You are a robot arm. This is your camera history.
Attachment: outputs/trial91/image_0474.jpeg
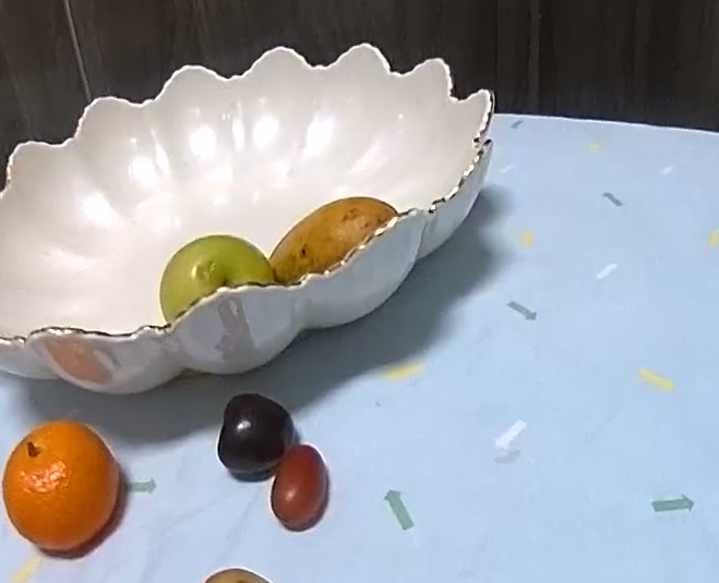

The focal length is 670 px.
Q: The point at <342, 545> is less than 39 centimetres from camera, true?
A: yep
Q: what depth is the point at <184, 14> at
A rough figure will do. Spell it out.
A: fifty-four centimetres
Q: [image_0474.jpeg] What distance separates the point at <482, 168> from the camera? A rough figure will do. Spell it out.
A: twenty-six centimetres
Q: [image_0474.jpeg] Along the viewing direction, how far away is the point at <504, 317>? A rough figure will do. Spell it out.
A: twenty-eight centimetres
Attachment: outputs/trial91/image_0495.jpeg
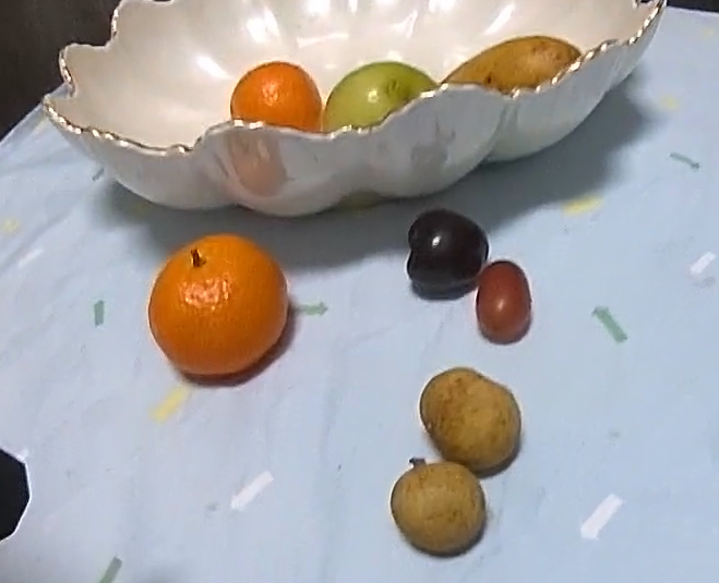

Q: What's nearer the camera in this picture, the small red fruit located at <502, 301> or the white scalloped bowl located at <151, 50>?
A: the small red fruit
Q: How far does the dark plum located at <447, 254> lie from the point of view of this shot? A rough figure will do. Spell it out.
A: twenty-two centimetres
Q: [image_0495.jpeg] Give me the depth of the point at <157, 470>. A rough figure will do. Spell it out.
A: nineteen centimetres
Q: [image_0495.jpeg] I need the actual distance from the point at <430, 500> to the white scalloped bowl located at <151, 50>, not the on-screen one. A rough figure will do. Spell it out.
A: thirty-one centimetres
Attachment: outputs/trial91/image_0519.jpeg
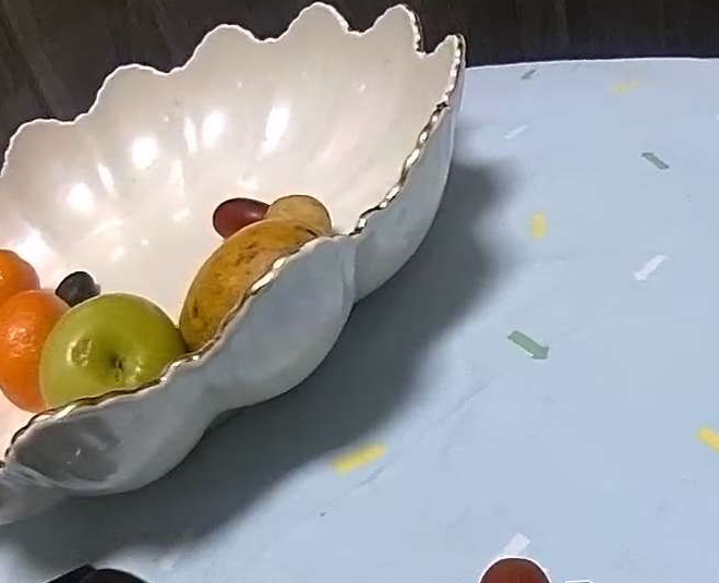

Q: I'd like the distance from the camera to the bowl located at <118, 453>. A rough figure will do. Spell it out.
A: fifteen centimetres
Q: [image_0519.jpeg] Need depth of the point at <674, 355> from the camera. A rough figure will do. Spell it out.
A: seventeen centimetres
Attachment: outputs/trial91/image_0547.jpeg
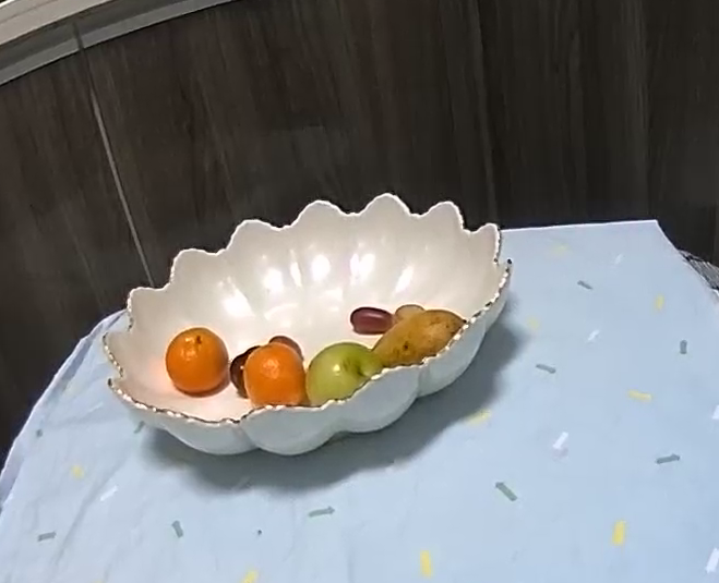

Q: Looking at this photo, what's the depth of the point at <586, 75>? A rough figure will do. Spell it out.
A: sixty-three centimetres
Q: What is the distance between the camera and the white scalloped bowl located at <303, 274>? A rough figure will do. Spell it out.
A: fifty-six centimetres
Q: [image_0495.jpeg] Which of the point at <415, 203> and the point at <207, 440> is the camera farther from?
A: the point at <415, 203>
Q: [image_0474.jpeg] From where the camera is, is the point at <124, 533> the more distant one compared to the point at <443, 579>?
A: yep
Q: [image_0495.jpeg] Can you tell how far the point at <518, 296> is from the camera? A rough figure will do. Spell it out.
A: twenty centimetres
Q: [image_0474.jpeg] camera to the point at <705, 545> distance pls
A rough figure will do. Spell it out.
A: seventeen centimetres
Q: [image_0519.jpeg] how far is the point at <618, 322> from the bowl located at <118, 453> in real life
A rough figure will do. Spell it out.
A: fourteen centimetres
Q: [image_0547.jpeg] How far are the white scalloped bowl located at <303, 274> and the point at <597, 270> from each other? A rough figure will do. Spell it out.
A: twenty-four centimetres
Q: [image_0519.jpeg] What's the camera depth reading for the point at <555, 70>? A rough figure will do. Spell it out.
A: thirty-four centimetres
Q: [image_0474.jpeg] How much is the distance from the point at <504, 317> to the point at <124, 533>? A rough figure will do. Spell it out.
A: seventeen centimetres
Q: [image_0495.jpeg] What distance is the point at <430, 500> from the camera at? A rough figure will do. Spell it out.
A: fifteen centimetres
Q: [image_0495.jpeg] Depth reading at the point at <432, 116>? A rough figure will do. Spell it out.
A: twenty centimetres
